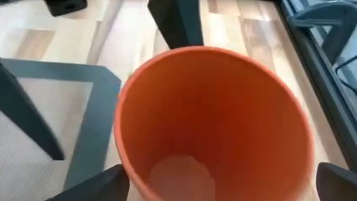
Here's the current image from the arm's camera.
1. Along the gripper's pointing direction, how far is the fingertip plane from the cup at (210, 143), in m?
0.065 m
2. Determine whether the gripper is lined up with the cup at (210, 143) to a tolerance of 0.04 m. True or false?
true
